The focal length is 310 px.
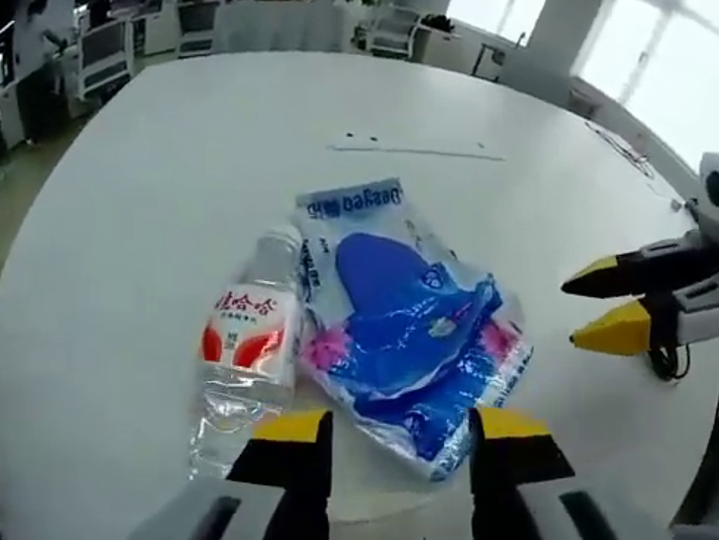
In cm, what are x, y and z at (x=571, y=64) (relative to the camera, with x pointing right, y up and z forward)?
(178.5, 186.7, 180.1)

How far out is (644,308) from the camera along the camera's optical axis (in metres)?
0.115

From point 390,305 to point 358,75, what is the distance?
623 mm

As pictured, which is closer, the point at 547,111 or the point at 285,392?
the point at 285,392

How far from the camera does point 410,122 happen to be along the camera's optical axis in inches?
18.64

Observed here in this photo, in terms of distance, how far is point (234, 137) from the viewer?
359 millimetres

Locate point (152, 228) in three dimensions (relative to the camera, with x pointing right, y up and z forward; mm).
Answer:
(-198, 39, 244)

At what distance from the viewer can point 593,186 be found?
20.20 inches

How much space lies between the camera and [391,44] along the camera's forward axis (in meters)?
2.526

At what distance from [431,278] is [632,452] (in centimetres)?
26.5

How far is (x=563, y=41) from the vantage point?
69.80 inches

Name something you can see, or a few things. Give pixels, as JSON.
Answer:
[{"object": "dark cable", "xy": [665, 359]}, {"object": "clear water bottle", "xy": [249, 352]}, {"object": "white table", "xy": [141, 175]}]

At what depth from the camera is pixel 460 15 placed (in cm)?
297.5

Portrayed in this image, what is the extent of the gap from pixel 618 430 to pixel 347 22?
3.957 ft

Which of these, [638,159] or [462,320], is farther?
[638,159]

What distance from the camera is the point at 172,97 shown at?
0.437m

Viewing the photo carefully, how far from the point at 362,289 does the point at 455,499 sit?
0.533 ft

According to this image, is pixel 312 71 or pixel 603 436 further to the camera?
pixel 312 71
